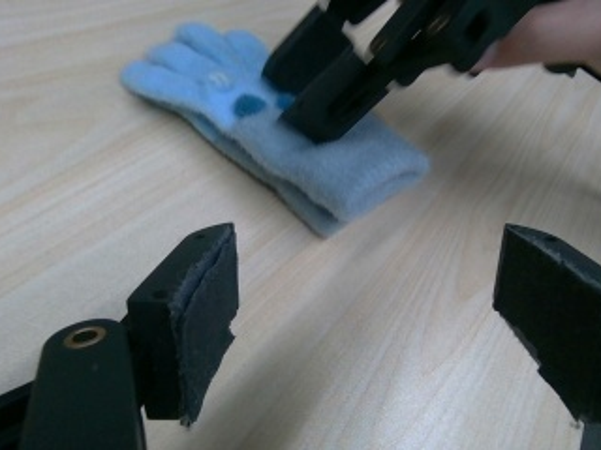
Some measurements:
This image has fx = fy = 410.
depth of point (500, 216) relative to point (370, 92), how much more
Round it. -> ~6 cm
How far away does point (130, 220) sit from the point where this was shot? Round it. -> ~15 cm
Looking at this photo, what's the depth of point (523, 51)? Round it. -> ~15 cm
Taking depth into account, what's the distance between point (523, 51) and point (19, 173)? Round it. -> ~19 cm
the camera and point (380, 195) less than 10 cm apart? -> no
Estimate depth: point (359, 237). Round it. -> ~18 cm
